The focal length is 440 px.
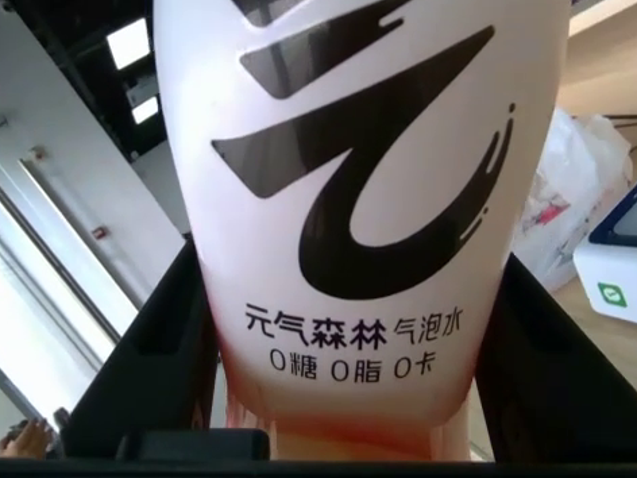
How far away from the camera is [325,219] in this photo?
65mm

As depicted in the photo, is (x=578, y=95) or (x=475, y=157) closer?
(x=475, y=157)

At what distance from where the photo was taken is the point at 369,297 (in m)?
0.071

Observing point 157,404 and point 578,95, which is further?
point 578,95

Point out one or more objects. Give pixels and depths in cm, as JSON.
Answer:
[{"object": "bottle", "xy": [350, 199], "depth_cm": 6.3}]

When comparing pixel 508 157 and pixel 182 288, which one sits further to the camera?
pixel 182 288

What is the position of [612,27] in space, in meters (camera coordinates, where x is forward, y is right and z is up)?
(0.550, 0.365, 0.263)

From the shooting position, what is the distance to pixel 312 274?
6.9 centimetres

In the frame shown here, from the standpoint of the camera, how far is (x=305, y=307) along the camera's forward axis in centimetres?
7.2

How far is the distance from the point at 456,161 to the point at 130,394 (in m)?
0.062

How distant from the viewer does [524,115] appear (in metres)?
0.062

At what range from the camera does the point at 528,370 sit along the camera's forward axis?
7.7 centimetres

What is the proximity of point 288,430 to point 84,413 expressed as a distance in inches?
1.51

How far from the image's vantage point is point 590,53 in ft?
1.948

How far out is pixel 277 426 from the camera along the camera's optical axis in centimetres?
8.9

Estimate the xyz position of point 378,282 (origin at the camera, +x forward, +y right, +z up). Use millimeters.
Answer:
(69, 10, -7)

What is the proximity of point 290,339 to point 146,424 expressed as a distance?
0.085 ft

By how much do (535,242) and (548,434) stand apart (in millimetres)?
378
